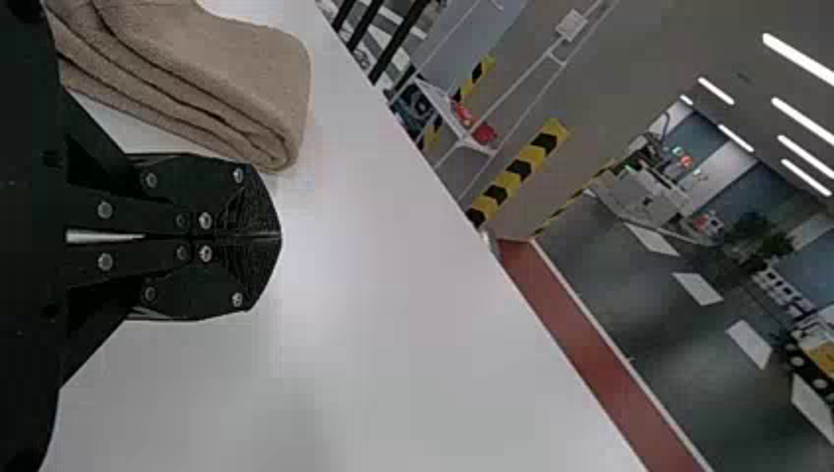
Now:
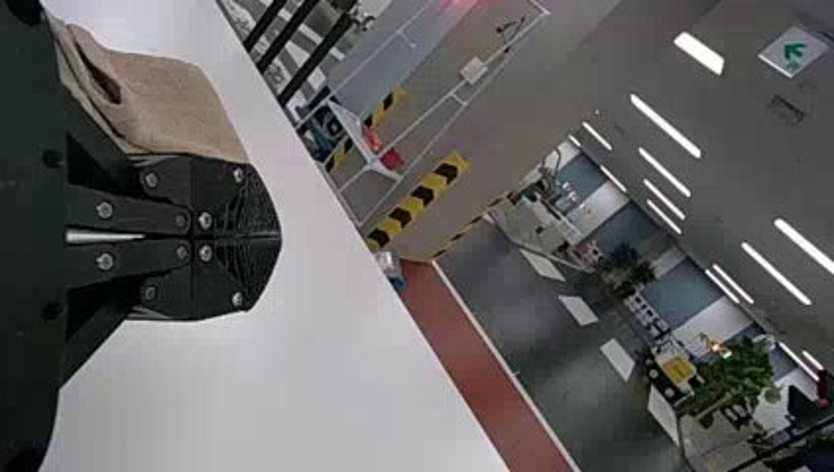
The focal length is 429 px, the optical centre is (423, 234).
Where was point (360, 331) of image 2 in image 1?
[477, 331]
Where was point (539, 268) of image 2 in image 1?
[649, 243]
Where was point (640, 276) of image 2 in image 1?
[773, 248]
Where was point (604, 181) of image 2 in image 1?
[724, 142]
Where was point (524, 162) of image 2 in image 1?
[630, 127]
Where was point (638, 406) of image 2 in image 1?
[779, 397]
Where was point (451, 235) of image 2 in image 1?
[551, 211]
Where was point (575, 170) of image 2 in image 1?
[687, 132]
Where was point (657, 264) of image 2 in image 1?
[797, 234]
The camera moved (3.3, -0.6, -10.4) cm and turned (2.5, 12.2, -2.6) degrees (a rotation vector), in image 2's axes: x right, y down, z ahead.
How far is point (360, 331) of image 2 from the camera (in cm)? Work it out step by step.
Match in image 1: (477, 331)
Lens distortion: small
Corrected for the turn = (477, 331) rotated by (-2.5, -12.2, 2.6) degrees = (380, 351)
Shift in x = 380 − 360 = 20 px
Pixels from centre = 380 − 423 = -43 px
Depth = (focal length × move right − pixels from centre × move ahead) / shift = (429 × 3.3 − (-43) × (-10.4)) / 20 = (1415.7 − 447.2) / 20 = 968.5 / 20 = 48.4 cm
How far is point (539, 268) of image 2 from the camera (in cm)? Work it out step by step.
Match in image 1: (649, 243)
Lens distortion: small
Corrected for the turn = (649, 243) rotated by (-2.5, -12.2, 2.6) degrees = (542, 268)
Shift in x = 542 − 539 = 3 px, too small to triangulate
Depth by eye ≈ 721.3 cm
